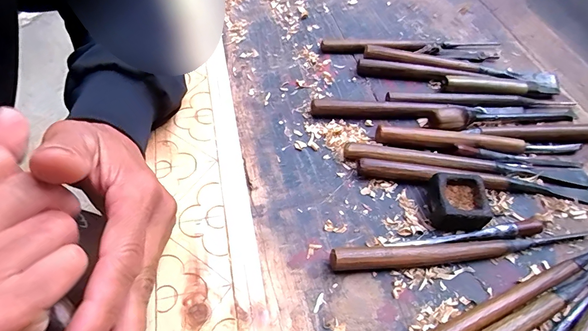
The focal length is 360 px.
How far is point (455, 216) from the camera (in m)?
0.329
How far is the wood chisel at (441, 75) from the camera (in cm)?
45.5
